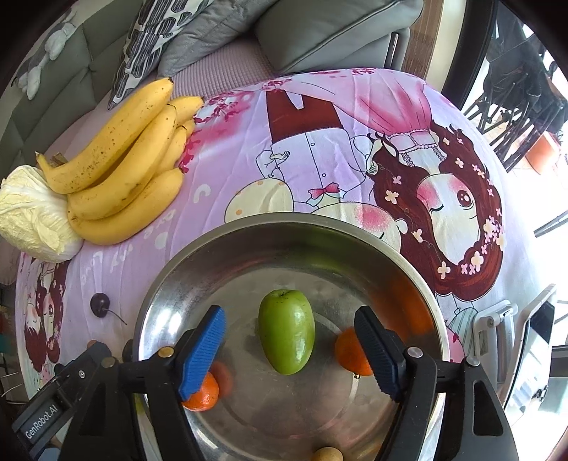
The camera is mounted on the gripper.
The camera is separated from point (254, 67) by 27.9 cm.
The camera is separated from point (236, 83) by 27.9 cm.
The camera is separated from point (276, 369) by 12.6 cm.
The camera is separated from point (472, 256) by 14.3 cm.
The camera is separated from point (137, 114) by 13.2 cm.
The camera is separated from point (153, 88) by 12.7 cm.
